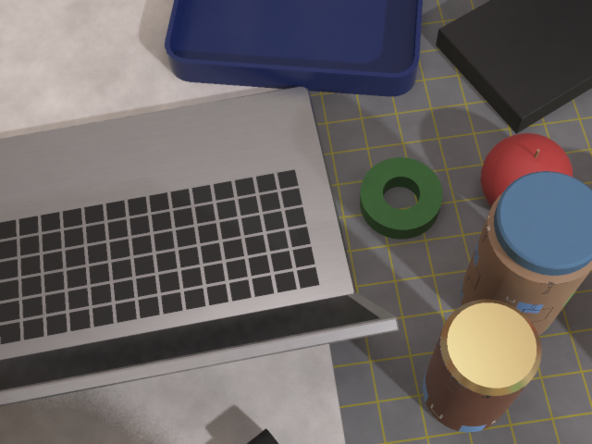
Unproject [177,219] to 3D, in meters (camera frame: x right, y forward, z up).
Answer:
(-0.102, 0.710, 0.002)

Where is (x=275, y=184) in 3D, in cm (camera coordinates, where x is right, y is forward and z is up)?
(-1.8, 72.1, 3.3)

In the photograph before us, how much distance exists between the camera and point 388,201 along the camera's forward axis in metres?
0.725

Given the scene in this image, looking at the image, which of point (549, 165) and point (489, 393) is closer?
point (489, 393)

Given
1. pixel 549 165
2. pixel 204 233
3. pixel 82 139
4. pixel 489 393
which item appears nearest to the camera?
pixel 489 393

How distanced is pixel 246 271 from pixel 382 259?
0.116m

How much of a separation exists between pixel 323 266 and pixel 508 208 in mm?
189

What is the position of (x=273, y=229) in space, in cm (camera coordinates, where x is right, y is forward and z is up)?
(-1.9, 70.3, -0.7)

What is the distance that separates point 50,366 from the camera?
0.545 meters

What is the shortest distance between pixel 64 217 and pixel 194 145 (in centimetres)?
13.1

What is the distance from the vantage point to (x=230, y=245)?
2.288 feet

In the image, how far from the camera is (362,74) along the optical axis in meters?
0.747

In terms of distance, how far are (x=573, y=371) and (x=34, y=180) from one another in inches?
19.10

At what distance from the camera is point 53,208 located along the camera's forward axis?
720 mm

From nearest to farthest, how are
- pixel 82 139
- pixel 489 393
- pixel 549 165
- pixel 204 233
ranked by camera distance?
pixel 489 393, pixel 549 165, pixel 204 233, pixel 82 139

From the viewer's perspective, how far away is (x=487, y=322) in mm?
546

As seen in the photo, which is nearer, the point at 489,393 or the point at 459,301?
the point at 489,393

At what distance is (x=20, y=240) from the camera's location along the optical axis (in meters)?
0.706

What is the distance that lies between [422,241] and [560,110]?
0.188 metres

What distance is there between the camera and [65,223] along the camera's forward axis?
0.712m

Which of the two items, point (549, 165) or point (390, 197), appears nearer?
point (549, 165)

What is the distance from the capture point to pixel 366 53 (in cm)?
79.2

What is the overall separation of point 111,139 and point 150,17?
15.2 cm
